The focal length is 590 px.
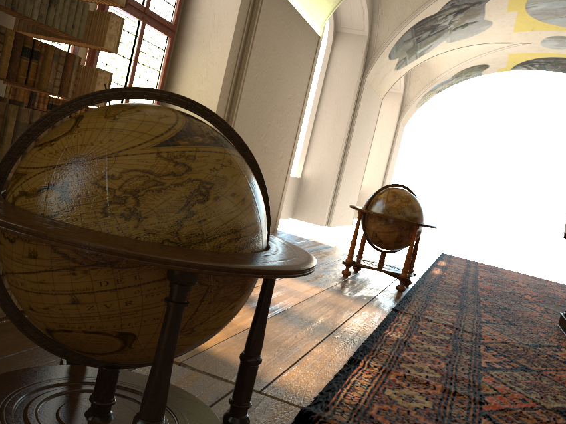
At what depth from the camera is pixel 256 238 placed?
6.40ft

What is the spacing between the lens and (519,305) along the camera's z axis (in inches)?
368

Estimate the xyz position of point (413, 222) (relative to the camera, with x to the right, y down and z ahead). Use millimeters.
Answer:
(1745, 147, 7878)

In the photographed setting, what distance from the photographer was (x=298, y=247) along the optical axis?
7.60ft

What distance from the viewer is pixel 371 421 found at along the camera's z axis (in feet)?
10.7

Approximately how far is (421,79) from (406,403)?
2055cm

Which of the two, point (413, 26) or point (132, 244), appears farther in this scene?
point (413, 26)

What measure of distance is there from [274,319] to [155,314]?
3.38m

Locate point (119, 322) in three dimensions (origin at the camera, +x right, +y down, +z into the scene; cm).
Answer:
(-48, 33, 174)

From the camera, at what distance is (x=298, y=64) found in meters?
10.8

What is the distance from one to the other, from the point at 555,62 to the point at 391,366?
20949 mm

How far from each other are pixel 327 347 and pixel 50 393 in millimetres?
2671

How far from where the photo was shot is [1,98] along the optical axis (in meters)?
4.13

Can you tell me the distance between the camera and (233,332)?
441cm

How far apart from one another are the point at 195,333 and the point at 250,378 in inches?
22.8

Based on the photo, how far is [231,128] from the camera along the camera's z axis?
2187mm

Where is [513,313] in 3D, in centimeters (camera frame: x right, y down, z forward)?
(325, 143, 832)

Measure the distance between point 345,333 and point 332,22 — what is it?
39.5ft

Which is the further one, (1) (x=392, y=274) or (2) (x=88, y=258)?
(1) (x=392, y=274)

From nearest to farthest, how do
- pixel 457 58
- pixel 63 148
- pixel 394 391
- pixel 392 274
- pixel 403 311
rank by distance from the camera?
pixel 63 148 → pixel 394 391 → pixel 403 311 → pixel 392 274 → pixel 457 58

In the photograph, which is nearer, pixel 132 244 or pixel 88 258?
pixel 132 244

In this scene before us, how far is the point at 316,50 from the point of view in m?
11.6

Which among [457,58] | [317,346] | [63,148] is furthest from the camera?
[457,58]
